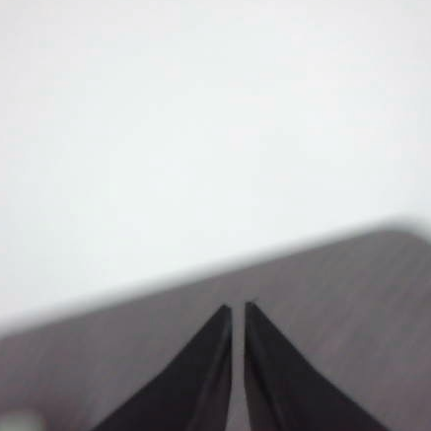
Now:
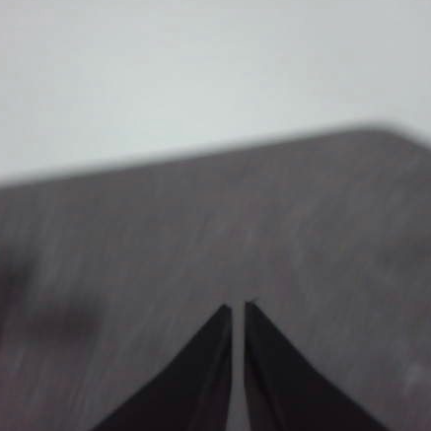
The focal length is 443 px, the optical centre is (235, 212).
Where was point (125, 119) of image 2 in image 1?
[170, 247]
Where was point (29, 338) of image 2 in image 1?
out of view
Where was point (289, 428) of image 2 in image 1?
on the gripper
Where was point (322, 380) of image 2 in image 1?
on the gripper
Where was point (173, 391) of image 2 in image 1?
on the gripper
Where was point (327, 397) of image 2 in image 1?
on the gripper
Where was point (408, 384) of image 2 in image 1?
out of view
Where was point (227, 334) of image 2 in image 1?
on the gripper
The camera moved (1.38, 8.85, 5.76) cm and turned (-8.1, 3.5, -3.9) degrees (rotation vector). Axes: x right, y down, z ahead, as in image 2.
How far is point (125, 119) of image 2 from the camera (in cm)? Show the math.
Same point in image 1: (170, 247)
Lens distortion: small
With the camera's turn undone = (170, 247) rotated by (8.1, -3.5, 3.9) degrees = (142, 179)
Shift in y = 179 - 119 = 60 px
Pixels from centre = 179 - 212 = -33 px
Depth = (focal length * move down - pixels from centre * move ahead) / shift = (443 * 8.85 - (-33) * 5.76) / 60 = (3920.55 - (-190.08)) / 60 = 4110.63 / 60 = 68.5 cm
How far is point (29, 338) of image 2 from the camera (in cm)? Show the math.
Same point in image 1: out of view, so can't triangulate
Depth ~ 34.3 cm
